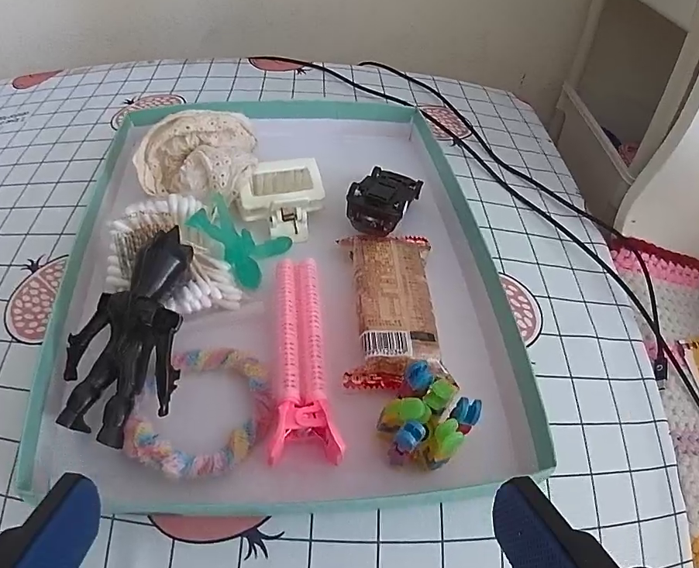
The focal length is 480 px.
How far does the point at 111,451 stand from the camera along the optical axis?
0.619 feet

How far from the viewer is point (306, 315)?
225mm

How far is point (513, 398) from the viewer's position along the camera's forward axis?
0.735ft

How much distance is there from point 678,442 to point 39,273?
41.8cm

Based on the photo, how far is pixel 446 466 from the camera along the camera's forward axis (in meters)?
0.206

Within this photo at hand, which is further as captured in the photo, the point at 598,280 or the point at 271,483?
the point at 598,280

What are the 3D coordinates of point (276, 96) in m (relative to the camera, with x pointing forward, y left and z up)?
(0.415, 0.063, 0.175)

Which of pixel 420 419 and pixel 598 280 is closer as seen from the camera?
pixel 420 419

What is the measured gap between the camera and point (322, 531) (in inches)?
7.18

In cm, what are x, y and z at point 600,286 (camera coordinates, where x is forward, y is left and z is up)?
(30.6, -17.8, 0.3)

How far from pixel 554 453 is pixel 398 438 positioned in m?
0.073

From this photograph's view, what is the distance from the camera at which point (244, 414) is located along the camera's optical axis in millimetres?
208

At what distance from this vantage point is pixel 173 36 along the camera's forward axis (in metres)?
0.510

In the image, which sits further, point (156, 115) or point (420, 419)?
point (156, 115)

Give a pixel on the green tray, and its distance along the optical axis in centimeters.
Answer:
(284, 497), 18.7 centimeters

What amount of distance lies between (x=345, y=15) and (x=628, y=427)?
1.653 ft

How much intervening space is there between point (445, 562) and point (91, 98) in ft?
1.590

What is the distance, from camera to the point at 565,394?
0.244 m
